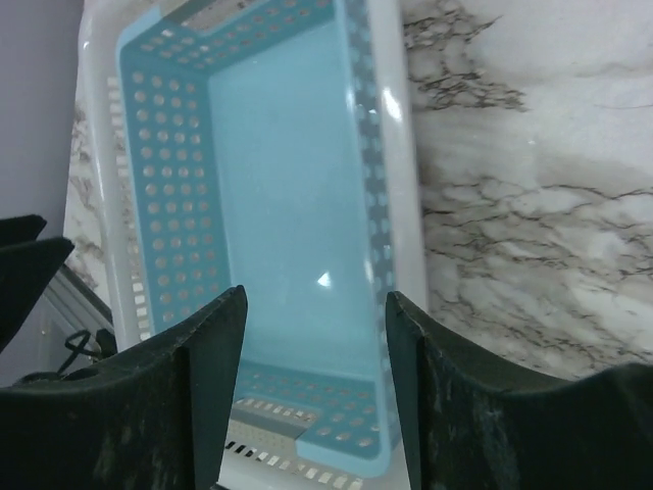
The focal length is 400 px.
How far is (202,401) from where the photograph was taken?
10.1cm

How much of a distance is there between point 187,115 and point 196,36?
7.3cm

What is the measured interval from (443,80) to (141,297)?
286 mm

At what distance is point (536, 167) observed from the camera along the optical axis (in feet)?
0.765

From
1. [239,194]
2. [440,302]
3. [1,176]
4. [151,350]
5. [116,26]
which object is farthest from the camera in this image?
[1,176]

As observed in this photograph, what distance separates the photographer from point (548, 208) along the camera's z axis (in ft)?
0.761

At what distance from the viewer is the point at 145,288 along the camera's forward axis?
1.049 ft

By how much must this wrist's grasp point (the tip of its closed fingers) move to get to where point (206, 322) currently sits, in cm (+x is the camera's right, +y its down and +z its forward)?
(-2.8, 0.1, -4.0)

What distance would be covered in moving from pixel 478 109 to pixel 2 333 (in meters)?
0.330

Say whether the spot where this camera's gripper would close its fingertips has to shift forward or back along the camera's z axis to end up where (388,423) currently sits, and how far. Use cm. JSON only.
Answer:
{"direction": "forward", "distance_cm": 5.1}

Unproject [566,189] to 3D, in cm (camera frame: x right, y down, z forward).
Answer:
(13.5, -3.3, 22.6)

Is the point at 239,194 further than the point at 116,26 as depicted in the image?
Yes

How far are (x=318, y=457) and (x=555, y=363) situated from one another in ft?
0.499

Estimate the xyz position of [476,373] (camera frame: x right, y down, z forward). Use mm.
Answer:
(27, 23, 72)

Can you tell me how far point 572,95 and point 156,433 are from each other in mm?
251

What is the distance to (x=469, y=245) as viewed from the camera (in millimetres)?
260

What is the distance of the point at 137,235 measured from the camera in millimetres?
320

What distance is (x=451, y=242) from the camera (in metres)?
0.267

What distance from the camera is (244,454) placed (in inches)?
10.44

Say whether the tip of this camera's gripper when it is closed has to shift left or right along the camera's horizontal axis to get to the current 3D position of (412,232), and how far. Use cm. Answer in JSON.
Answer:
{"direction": "right", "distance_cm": 4.7}

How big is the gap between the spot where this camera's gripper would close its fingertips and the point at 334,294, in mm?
178

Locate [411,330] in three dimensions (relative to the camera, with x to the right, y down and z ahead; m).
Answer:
(0.021, 0.021, 0.101)

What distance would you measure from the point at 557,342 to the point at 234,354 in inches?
7.84

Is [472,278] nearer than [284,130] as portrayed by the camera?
Yes

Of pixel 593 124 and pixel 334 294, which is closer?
pixel 593 124

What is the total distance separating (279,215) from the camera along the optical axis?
13.82 inches

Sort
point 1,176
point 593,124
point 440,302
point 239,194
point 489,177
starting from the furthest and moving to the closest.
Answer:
point 1,176 → point 239,194 → point 440,302 → point 489,177 → point 593,124
